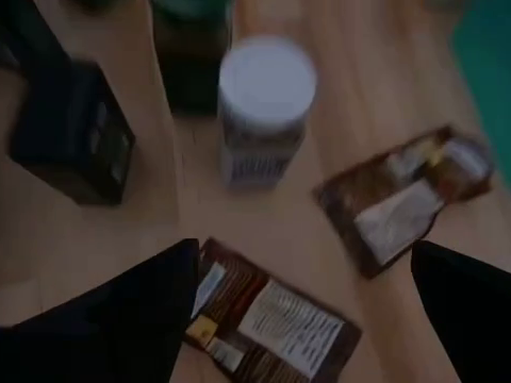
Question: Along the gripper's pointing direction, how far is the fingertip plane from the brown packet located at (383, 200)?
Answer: 15 cm.

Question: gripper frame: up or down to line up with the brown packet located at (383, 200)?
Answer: Down.

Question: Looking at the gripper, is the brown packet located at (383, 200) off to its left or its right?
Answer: Right.

